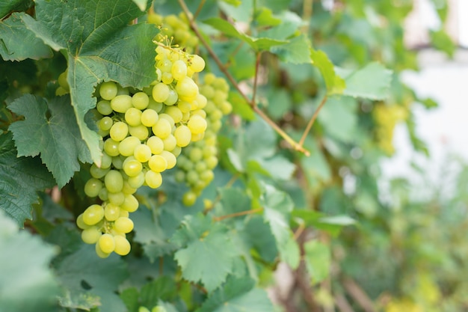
<question>What depth does the camera see the grape bunch at (x=140, y=144) at (centimeters)? Use a full sentence.</question>
<answer>The camera is separated from the grape bunch at (x=140, y=144) by 65.5 centimetres.</answer>
<question>What depth does the camera see the grape leaf at (x=49, y=135) at (centimeters)? Use a full sentence.</question>
<answer>The camera is separated from the grape leaf at (x=49, y=135) by 65.4 centimetres.</answer>
<question>What depth does the camera see the thin twig at (x=312, y=121) at (centimeters)? Use a full sentence.</question>
<answer>The camera is separated from the thin twig at (x=312, y=121) by 93.5 centimetres.</answer>
